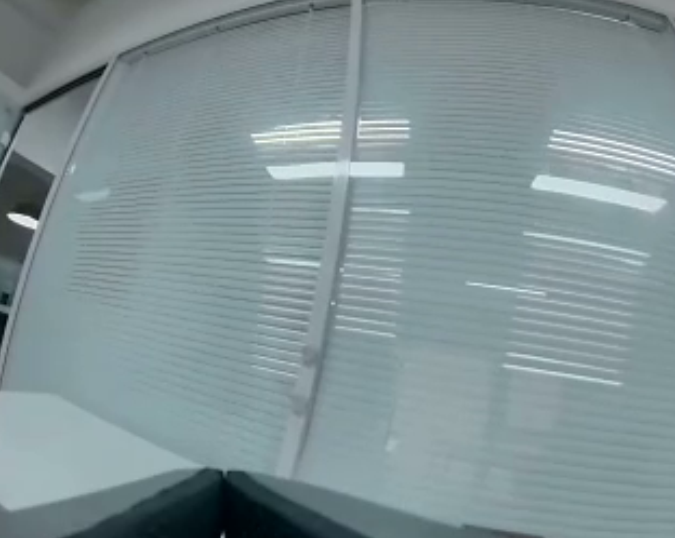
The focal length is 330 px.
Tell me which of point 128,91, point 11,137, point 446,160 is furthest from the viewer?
point 11,137

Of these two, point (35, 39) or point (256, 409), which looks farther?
point (35, 39)

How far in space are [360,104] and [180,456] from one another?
3.137 ft

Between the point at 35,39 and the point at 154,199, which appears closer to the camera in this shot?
the point at 154,199

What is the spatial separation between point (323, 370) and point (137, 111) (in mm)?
1142

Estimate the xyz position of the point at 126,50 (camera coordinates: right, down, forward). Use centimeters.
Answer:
(-87.3, -105.5, 115.7)

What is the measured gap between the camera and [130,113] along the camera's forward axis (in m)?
1.03

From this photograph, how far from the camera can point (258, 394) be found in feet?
2.05

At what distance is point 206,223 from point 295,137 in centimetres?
32.5

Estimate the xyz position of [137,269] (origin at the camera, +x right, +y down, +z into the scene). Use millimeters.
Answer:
(-539, -10, 777)

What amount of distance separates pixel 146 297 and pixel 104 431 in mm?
362

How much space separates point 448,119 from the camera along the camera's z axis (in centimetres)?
79.1

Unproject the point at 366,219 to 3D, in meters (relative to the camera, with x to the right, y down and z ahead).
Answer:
(0.064, -0.107, 0.729)

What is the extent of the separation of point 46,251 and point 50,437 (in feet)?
2.58

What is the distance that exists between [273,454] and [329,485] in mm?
125

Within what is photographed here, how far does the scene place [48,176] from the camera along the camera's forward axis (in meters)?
1.58

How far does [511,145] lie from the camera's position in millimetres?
746

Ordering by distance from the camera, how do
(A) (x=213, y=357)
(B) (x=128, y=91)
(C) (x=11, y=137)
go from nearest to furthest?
1. (A) (x=213, y=357)
2. (B) (x=128, y=91)
3. (C) (x=11, y=137)

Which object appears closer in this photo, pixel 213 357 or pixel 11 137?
pixel 213 357

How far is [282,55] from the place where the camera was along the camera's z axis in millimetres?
980

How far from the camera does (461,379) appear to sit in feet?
1.96

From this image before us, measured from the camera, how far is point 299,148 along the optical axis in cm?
82.4

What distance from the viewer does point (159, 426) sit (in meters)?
0.62
